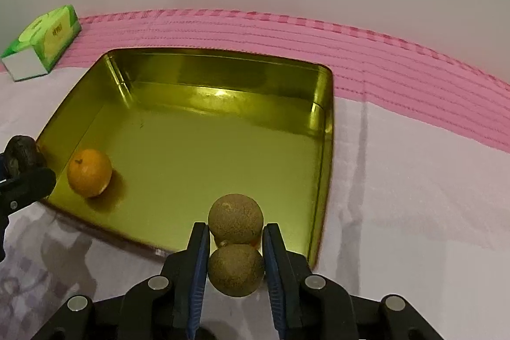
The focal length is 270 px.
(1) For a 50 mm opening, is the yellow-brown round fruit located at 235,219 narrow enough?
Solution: Yes
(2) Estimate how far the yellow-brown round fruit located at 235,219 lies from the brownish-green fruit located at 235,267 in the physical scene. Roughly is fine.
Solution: Approximately 20 mm
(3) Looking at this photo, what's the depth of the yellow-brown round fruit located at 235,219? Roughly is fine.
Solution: Approximately 113 mm
